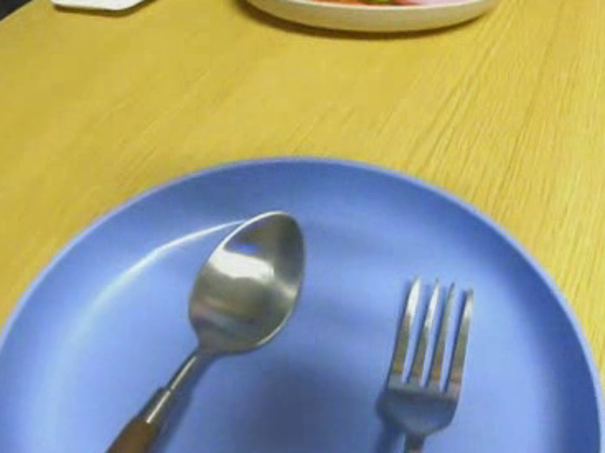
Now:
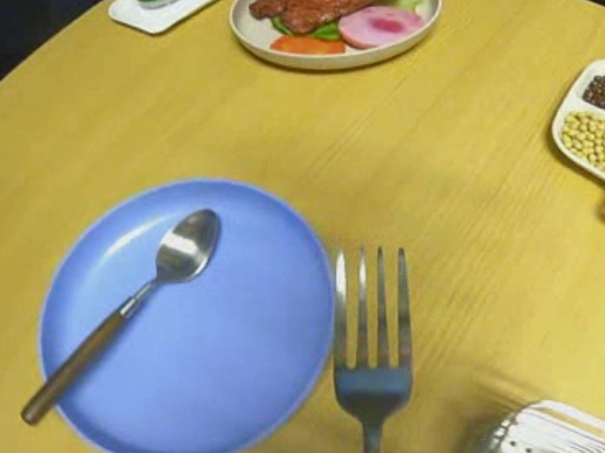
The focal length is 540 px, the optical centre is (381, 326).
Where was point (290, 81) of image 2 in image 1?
[339, 48]
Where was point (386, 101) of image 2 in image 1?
[481, 69]
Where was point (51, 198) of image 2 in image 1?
out of view
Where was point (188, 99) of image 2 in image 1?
[191, 74]
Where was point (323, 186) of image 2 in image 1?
[449, 172]
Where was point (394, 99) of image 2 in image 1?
[489, 67]
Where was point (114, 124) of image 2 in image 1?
[79, 113]
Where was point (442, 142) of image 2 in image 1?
[575, 115]
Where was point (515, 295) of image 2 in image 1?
out of view
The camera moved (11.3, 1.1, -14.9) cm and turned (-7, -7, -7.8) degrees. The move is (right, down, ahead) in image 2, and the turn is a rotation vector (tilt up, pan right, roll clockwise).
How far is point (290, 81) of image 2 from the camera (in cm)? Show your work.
Same point in image 1: (339, 48)
Lens distortion: too large to triangulate
Estimated depth ~ 41.1 cm
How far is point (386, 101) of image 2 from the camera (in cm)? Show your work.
Same point in image 1: (481, 69)
Lens distortion: too large to triangulate
Estimated depth ~ 40.0 cm
